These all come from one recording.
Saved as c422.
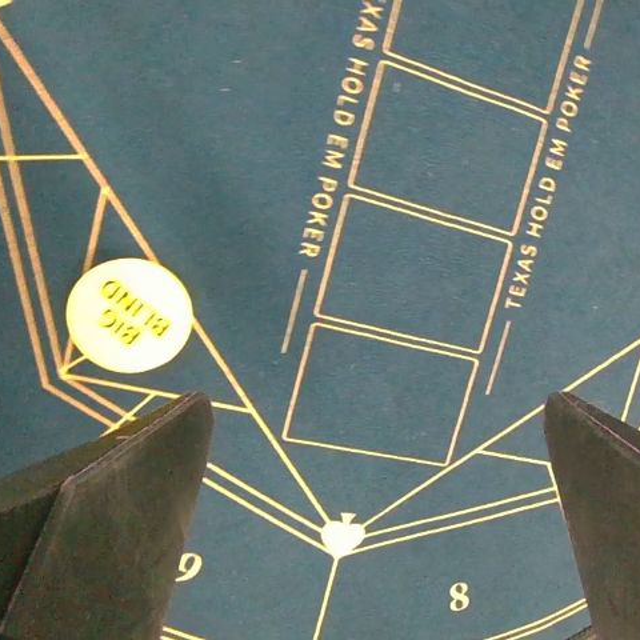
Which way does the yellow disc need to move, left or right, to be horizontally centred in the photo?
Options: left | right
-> right
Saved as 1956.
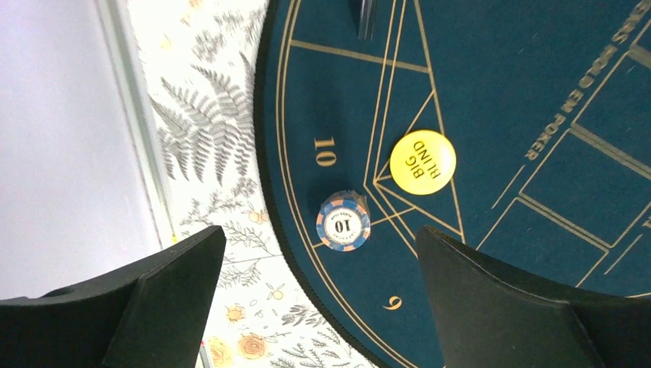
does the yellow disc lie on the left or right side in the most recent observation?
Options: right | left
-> right
